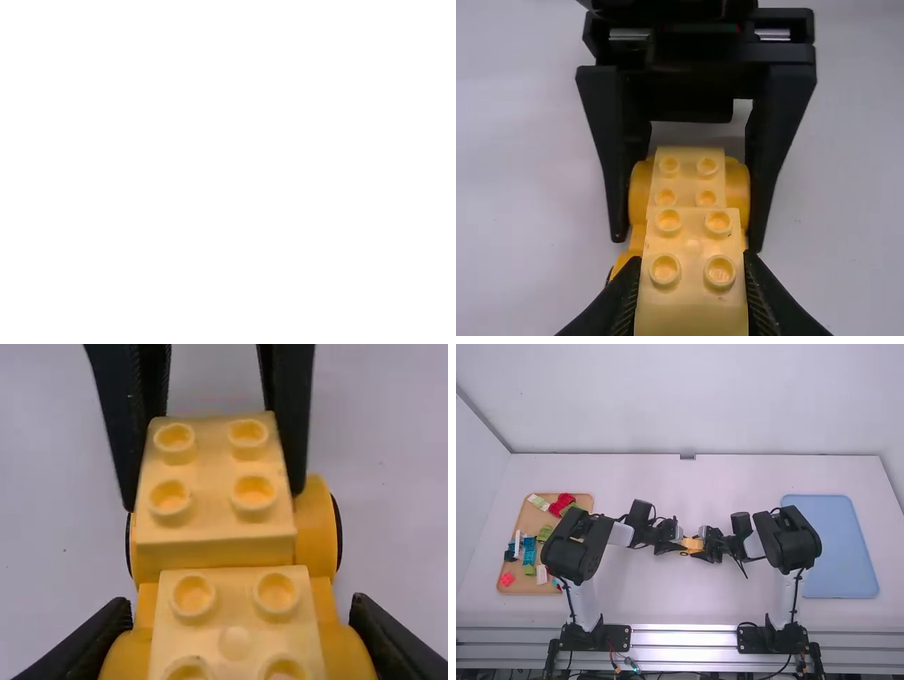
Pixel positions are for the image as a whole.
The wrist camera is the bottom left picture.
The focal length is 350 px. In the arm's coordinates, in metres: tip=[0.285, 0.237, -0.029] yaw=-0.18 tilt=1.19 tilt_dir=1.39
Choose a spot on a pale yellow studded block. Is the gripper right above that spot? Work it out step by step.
Pale yellow studded block: pixel (222, 480)
Spot straight below the gripper: (239, 616)
Offset right in the picture: about -0.003 m
Offset up in the picture: about 0.018 m
Picture right, in the arm's axes = (cos(yaw), sin(yaw)) = (cos(-0.18), sin(-0.18)) = (0.984, -0.179)
Picture up, in the arm's axes = (-sin(yaw), cos(yaw)) = (0.179, 0.984)
Move = offset right * picture right + offset up * picture up = -0.003 * (0.984, -0.179) + 0.018 * (0.179, 0.984) = (0.000, 0.018) m
New position = tip + move = (0.285, 0.237) + (0.000, 0.018) = (0.285, 0.255) m
Distance to move = sqrt(0.000^2 + 0.018^2) = 0.018 m
Lined up (within 0.02 m)? 0.018 < 0.02, so yes
